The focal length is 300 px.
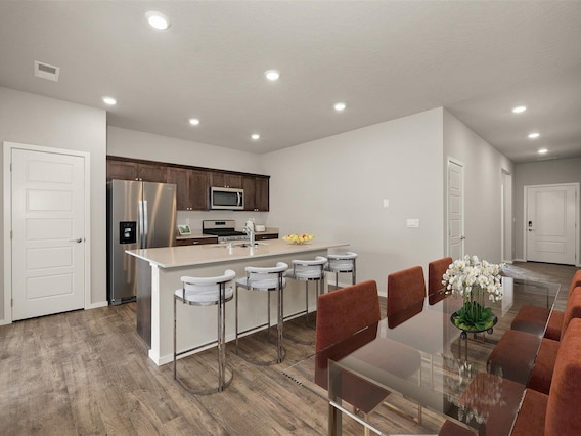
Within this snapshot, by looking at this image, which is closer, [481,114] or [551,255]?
[481,114]

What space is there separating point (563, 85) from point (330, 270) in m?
3.35

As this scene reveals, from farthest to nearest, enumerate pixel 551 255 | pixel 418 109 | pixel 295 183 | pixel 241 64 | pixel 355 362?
pixel 551 255 > pixel 295 183 > pixel 418 109 > pixel 241 64 > pixel 355 362

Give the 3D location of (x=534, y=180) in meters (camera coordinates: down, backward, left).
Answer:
(-0.98, -8.10, -6.42)

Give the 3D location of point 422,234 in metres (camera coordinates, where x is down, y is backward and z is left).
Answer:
(0.24, -4.29, -1.87)

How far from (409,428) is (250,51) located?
10.00 feet

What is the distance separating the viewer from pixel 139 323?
9.85 ft

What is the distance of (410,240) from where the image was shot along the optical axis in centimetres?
442

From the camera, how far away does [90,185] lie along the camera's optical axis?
389 cm

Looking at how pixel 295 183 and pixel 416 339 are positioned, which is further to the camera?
pixel 295 183

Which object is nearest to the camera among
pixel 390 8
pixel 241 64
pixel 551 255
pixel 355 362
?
pixel 355 362

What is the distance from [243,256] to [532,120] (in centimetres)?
490

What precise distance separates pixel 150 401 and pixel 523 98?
507cm

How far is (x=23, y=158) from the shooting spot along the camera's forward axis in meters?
3.42

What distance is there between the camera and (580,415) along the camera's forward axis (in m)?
0.80

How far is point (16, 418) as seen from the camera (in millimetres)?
1826

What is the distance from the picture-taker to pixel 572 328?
1123 millimetres

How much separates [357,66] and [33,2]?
2.62 m

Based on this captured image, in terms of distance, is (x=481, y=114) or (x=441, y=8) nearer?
(x=441, y=8)

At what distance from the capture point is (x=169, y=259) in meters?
2.49

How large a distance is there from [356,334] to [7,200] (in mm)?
4070

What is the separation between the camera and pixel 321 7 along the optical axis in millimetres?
2126

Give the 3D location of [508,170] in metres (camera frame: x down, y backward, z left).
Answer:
(-1.17, -7.55, -5.37)
